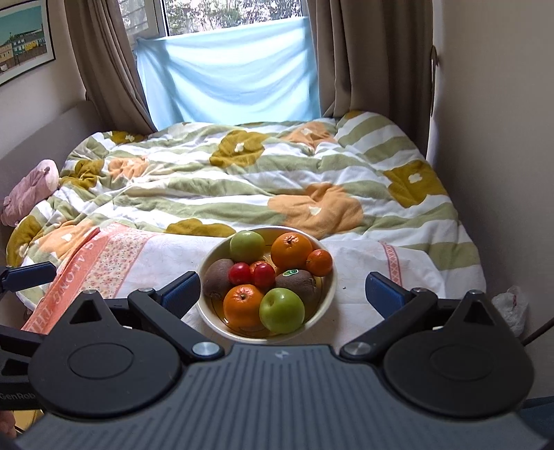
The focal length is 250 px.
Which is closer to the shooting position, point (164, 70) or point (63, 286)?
point (63, 286)

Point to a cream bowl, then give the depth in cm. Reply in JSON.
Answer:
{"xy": [331, 287], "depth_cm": 31.6}

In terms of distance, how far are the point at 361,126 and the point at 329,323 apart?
937 millimetres

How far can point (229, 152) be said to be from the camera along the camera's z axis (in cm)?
104.4

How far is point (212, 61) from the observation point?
4.356 feet

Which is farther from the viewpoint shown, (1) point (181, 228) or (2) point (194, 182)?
(2) point (194, 182)

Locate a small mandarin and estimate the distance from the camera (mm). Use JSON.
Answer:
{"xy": [319, 262], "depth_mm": 331}

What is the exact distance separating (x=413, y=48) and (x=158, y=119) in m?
1.644

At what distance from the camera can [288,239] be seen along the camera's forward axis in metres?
0.362

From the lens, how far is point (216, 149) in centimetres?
109.0

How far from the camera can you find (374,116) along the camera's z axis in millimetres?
1017

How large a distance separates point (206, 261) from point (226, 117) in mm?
1357

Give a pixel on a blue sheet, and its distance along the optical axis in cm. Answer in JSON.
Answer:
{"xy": [235, 76], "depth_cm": 138.2}

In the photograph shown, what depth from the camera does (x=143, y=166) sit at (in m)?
1.075

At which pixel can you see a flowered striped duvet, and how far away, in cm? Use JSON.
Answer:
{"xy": [263, 173], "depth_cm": 89.6}

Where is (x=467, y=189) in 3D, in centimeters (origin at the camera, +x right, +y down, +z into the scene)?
(77.1, -9.7, 85.2)

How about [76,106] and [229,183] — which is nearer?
[229,183]

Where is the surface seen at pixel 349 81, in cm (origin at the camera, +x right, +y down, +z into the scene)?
(32.0, -60.3, 105.2)

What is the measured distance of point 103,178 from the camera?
39.98 inches

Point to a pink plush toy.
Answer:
(29, 190)

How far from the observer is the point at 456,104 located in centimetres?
86.2

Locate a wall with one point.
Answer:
(502, 138)

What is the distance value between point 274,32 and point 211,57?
1.338ft
